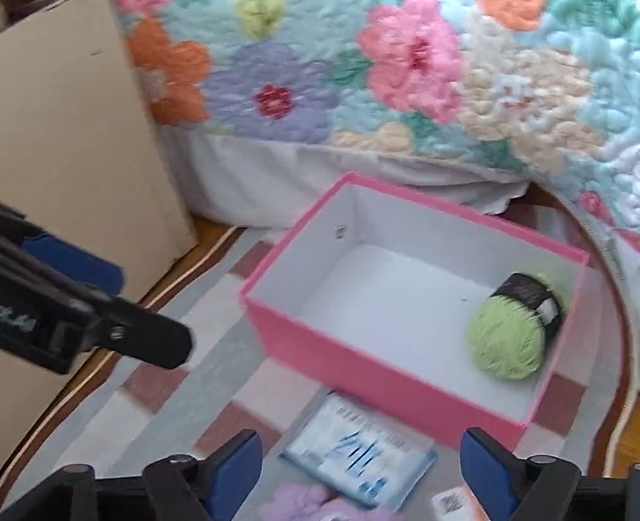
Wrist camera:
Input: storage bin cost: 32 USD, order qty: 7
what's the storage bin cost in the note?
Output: The storage bin cost is 32 USD.
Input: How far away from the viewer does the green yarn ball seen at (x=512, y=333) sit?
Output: about 40.9 cm
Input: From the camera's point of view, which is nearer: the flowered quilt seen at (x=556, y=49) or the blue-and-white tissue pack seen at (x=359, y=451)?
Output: the flowered quilt
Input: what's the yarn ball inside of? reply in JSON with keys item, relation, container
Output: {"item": "yarn ball", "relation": "in", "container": "open box"}
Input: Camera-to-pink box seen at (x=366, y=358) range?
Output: about 37.4 cm
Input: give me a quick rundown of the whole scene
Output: An open pink box with a white interior sits on a patterned rug, with a green ball of yarn inside it. A blue-and-white packet and a purple fabric-like item lie in front of the box, and a floral quilt hangs behind it. Black gripper parts with blue pads show at the left and bottom edges, and a plain beige panel stands at the left.
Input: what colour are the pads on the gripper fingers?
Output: Dark blue
